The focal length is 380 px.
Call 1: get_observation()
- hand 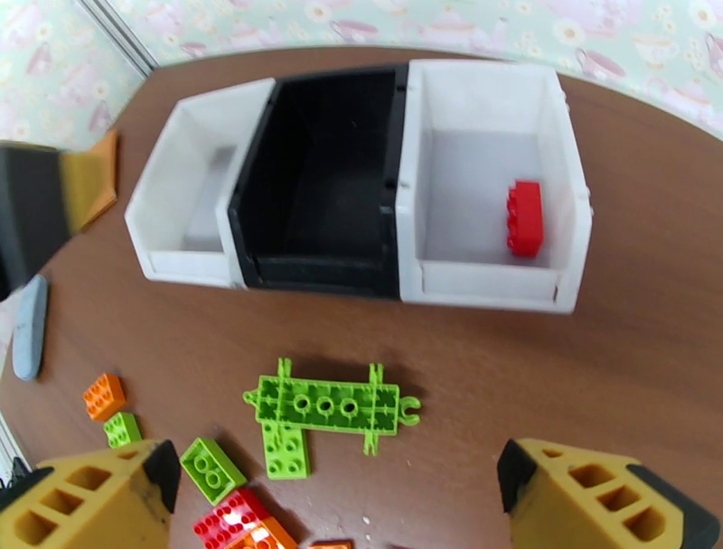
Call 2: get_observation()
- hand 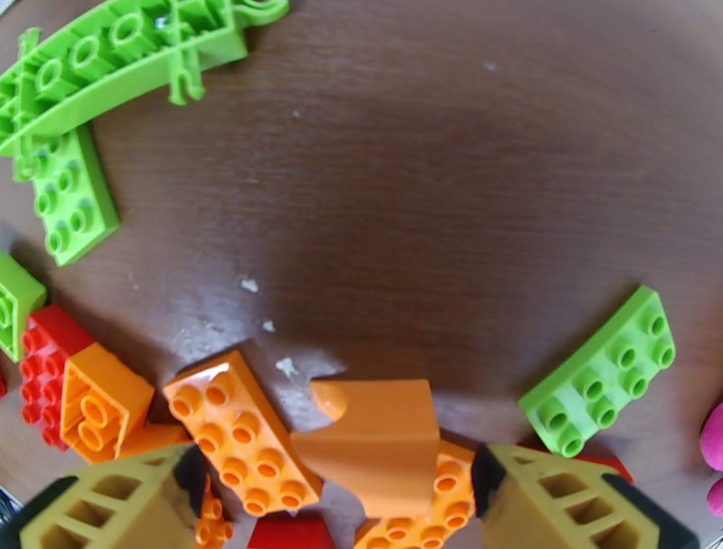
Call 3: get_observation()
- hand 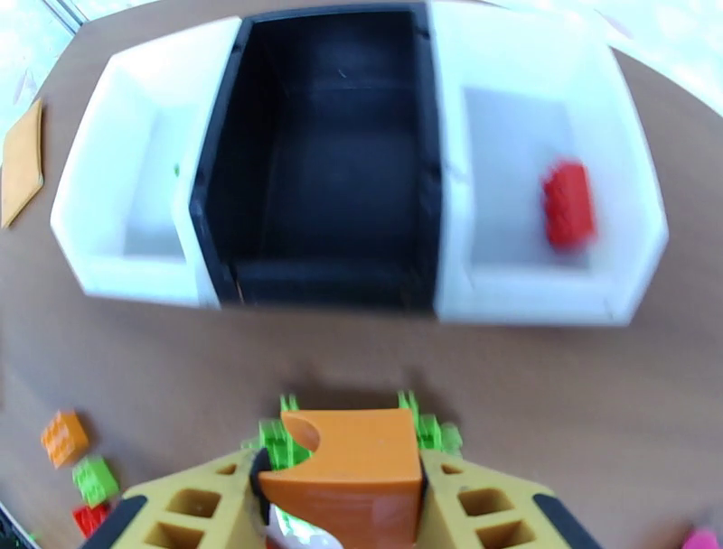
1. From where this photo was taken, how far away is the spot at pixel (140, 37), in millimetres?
324
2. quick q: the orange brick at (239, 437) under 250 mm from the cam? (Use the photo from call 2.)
yes
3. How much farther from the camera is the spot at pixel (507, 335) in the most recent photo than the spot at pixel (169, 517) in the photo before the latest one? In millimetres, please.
148
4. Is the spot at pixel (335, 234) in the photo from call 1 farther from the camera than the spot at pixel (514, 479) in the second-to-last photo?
yes
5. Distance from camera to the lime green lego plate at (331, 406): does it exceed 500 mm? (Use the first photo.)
no
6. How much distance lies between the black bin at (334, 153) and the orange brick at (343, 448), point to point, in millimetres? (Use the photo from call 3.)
203
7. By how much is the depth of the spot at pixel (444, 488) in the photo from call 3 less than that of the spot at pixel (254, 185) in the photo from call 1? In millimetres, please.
203
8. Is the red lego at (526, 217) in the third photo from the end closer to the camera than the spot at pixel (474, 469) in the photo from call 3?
no
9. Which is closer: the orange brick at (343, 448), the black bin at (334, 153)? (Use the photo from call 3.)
orange brick
